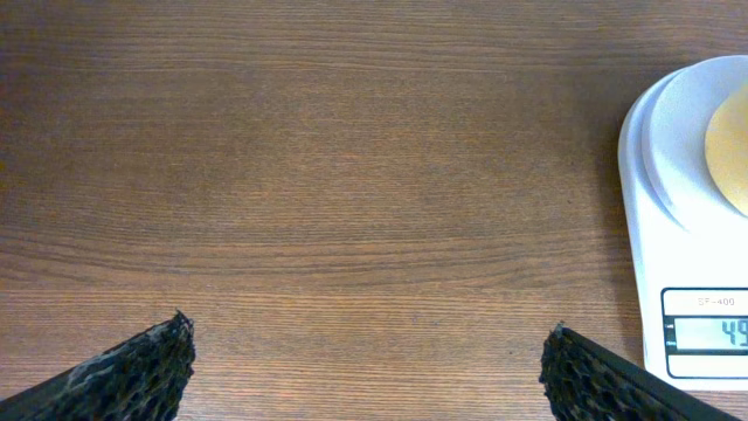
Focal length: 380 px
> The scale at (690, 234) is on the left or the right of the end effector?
right
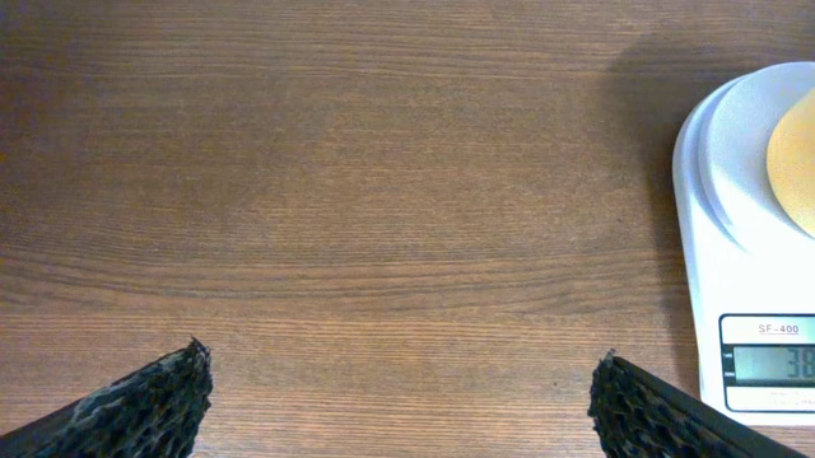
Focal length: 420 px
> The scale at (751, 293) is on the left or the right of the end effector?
right
